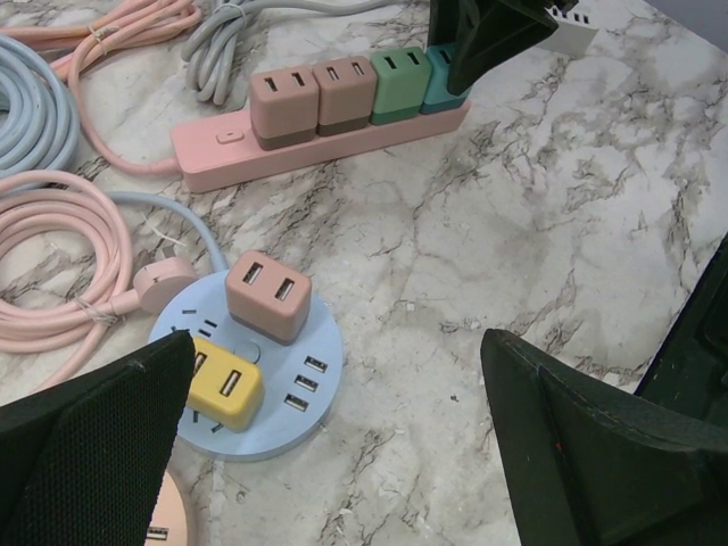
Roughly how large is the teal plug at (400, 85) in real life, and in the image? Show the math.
True size ≈ 4.8 cm
Edge pixels: (400, 49), (400, 120)
Apparent size = 120 − 49 = 71 px
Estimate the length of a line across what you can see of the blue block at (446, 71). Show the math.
True size ≈ 4.5 cm
Edge pixels: (443, 109), (450, 43)
Apparent size = √((450 − 443)² + (109 − 43)²) = 66 px
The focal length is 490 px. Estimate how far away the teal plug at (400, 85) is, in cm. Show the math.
Distance from the camera = focal length × true size ÷ apparent size = 490 × 4.8 ÷ 71 = 33.1 cm
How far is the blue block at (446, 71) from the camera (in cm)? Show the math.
Distance from the camera = focal length × true size ÷ apparent size = 490 × 4.5 ÷ 66 = 33.4 cm
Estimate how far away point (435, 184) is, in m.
0.385
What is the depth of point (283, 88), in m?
0.304
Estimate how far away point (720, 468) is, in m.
0.053
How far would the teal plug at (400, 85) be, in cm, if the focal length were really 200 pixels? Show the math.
Distance from the camera = focal length × true size ÷ apparent size = 200 × 4.8 ÷ 71 = 13.5 cm
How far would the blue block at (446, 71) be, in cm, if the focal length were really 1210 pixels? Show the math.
Distance from the camera = focal length × true size ÷ apparent size = 1210 × 4.5 ÷ 66 = 82.5 cm
